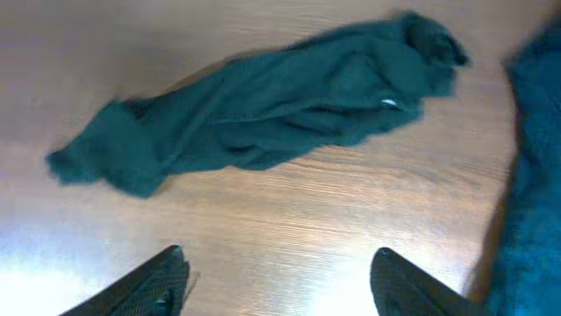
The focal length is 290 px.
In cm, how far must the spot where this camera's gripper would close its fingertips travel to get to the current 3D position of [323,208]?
25.4

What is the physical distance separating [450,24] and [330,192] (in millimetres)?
288

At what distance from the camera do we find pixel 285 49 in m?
0.378

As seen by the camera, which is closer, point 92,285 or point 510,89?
point 92,285

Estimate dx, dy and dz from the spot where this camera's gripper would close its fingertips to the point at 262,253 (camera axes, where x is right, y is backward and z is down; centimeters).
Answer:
(-1.8, -23.7, 7.7)

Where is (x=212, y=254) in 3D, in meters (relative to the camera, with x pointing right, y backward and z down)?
(-0.076, -0.331, 0.113)

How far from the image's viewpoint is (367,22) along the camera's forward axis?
38.6 centimetres

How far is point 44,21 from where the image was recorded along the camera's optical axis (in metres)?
0.382

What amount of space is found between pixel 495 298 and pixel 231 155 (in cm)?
32.6

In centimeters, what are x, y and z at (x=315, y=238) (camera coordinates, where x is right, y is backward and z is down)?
(4.4, -33.5, 9.5)

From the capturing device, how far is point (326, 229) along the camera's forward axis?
13.26 inches

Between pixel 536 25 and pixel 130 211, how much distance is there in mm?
588

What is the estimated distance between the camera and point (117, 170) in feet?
1.067

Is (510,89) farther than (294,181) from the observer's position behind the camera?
Yes

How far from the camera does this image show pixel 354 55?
342 mm

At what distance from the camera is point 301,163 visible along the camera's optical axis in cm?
35.0

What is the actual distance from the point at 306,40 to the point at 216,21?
0.411ft

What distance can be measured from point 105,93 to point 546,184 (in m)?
0.543

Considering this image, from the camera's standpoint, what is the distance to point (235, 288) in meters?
0.325

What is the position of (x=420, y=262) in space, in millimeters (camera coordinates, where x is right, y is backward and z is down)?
(167, -331, 124)

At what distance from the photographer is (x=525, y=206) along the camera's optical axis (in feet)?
1.053

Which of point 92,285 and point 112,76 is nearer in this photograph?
point 92,285

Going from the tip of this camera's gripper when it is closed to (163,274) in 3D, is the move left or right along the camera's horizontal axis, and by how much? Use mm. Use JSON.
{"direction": "left", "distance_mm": 31}

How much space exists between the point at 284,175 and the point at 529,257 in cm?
28.1

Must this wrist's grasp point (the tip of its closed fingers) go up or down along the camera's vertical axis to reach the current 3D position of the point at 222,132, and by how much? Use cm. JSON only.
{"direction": "up", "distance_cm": 6.5}
